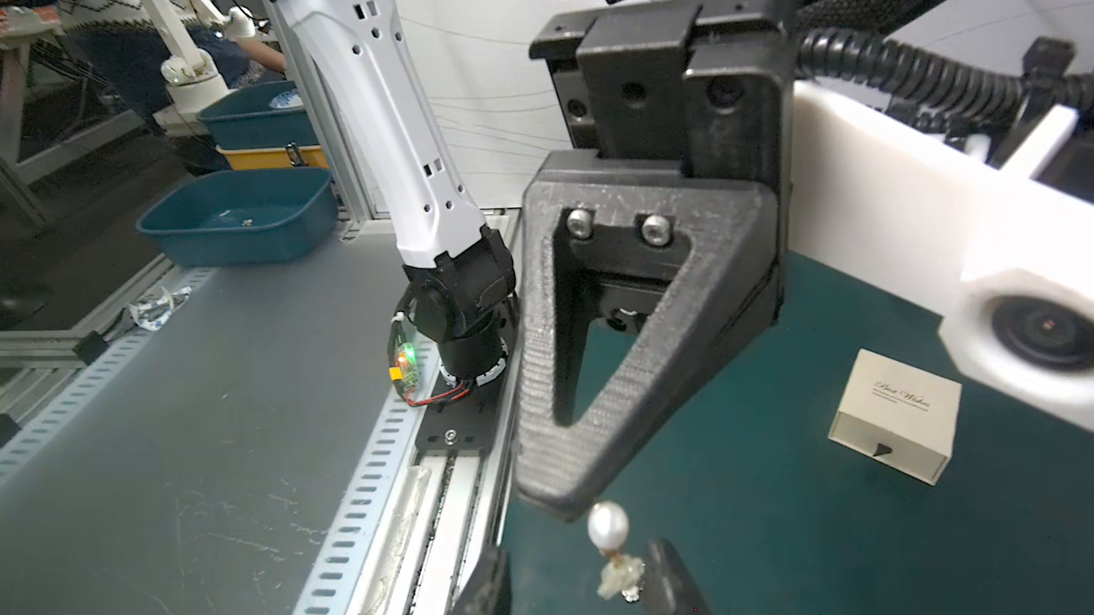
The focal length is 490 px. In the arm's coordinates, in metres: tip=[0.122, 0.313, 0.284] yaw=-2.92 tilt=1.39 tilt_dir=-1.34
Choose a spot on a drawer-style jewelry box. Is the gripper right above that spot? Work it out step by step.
Drawer-style jewelry box: pixel (898, 414)
Spot straight below the gripper: below the picture
Gap right in the picture ≈ 0.277 m
Gap up in the picture ≈ 0.231 m
Picture right, in the arm's axes = (cos(yaw), sin(yaw)) = (cos(-2.92), sin(-2.92)) = (-0.976, -0.220)
Picture up, in the arm's axes = (-sin(yaw), cos(yaw)) = (0.220, -0.976)
Move = gap right × picture right + gap up × picture up = 0.277 × (-0.976, -0.220) + 0.231 × (0.220, -0.976) = (-0.220, -0.286) m
Target = tip + move = (0.122, 0.313) + (-0.220, -0.286) = (-0.098, 0.027) m
Distance to move = √((-0.220)² + (-0.286)²) = 0.361 m
Lined up (within 0.02 m)? 0.361 ≥ 0.02, so no
